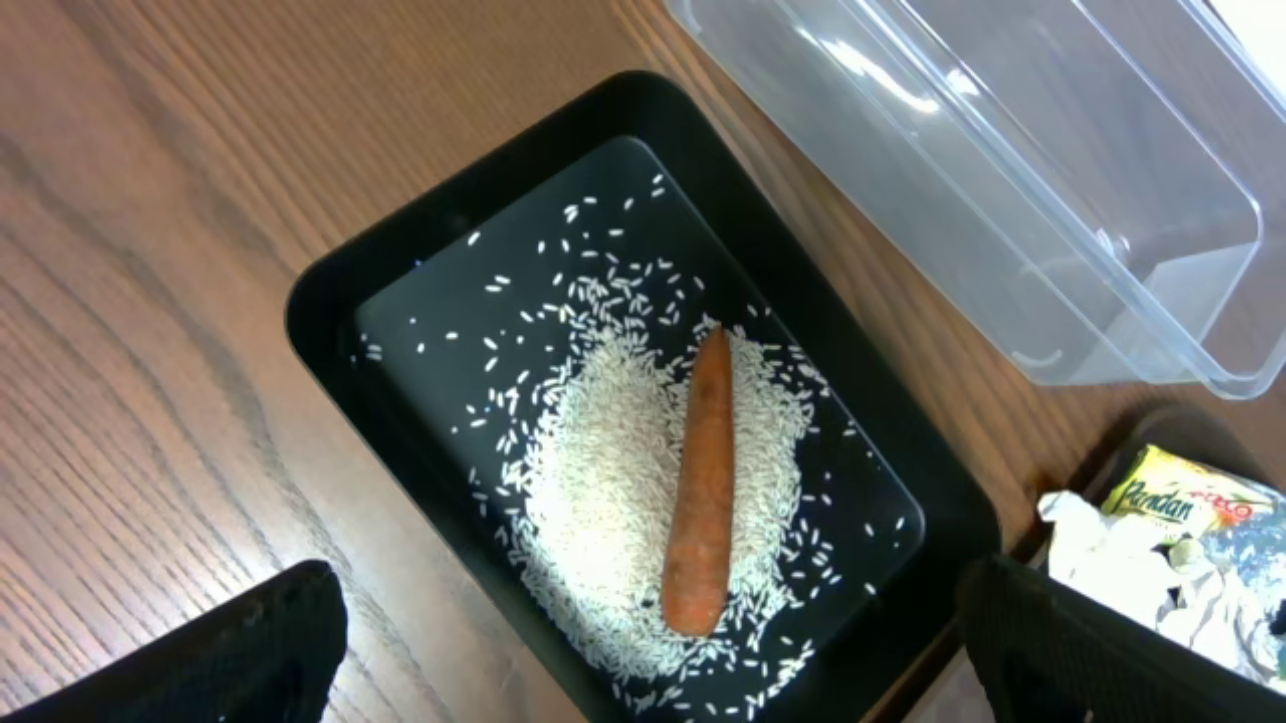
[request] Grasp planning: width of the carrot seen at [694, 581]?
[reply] 2.2 centimeters.
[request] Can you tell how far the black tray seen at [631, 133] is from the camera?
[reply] 30.4 centimeters.
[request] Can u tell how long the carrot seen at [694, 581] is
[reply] 12.9 centimeters.
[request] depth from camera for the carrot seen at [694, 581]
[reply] 26.2 centimeters.
